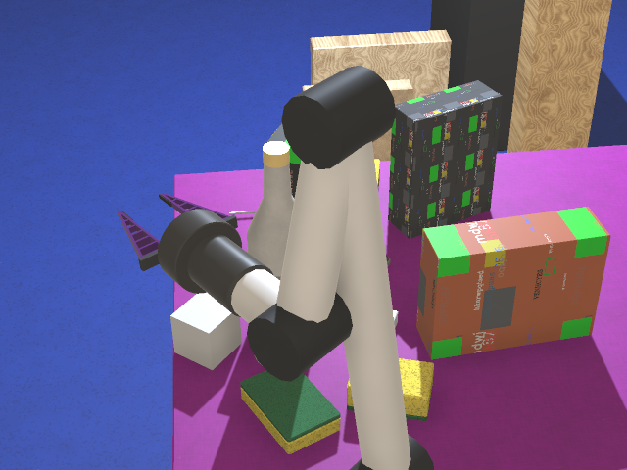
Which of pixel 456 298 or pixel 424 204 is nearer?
pixel 456 298

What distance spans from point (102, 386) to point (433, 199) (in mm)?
1341

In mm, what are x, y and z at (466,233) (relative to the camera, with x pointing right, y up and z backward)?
(186, 2, -1227)

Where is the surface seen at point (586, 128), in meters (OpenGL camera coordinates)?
(0.844, 0.329, -3.139)

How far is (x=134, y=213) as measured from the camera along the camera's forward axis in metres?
3.149

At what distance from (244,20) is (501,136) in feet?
4.735

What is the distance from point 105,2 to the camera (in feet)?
14.791

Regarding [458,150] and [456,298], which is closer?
[456,298]

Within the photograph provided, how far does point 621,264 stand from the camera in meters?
1.435

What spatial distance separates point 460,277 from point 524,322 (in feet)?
0.414

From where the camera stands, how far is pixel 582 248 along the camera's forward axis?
1223mm

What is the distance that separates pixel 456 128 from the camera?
1.421 meters

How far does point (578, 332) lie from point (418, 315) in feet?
0.677

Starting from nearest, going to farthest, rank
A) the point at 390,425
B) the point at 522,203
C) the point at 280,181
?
the point at 390,425 → the point at 280,181 → the point at 522,203

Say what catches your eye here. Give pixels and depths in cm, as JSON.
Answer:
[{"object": "cube", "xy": [205, 331], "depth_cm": 123.5}]

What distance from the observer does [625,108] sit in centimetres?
366.6

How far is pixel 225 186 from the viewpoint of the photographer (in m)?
1.612

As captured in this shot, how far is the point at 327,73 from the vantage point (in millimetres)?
3422
